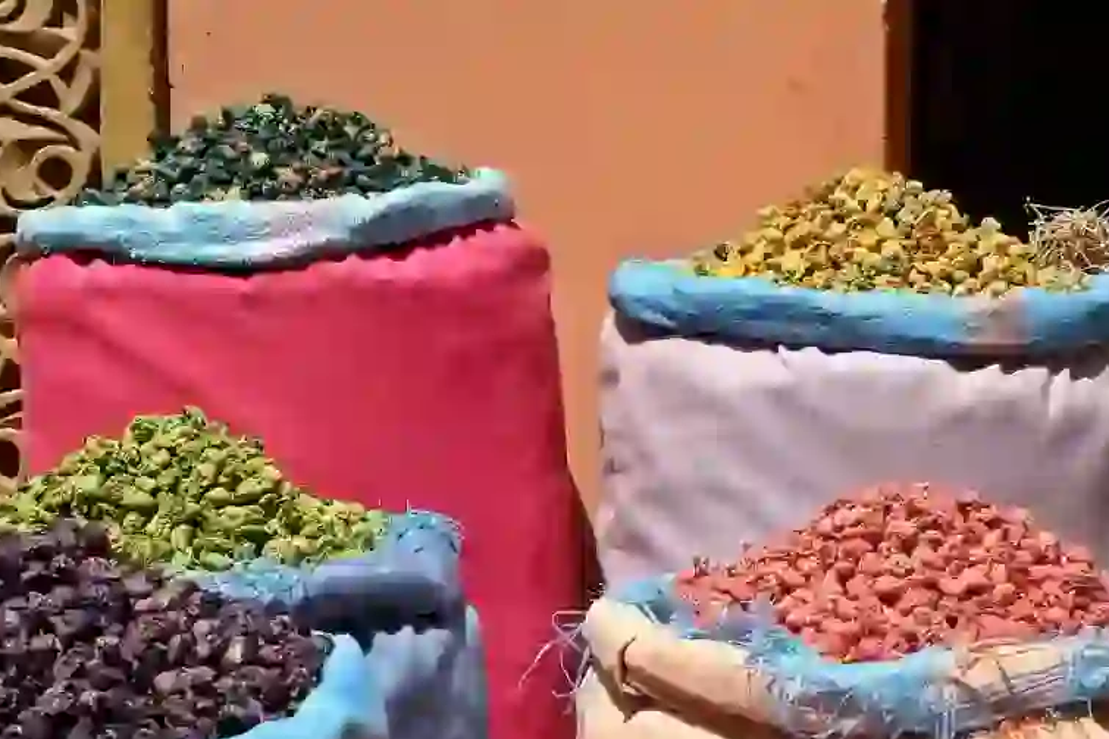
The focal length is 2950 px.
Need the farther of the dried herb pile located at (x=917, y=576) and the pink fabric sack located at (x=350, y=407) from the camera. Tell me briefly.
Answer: The pink fabric sack.
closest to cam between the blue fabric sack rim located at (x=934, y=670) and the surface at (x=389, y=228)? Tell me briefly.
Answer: Going with the blue fabric sack rim located at (x=934, y=670).
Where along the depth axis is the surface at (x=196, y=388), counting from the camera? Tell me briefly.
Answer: Around 8.7 ft.
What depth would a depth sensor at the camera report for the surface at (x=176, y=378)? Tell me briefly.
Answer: Depth: 8.7 ft.
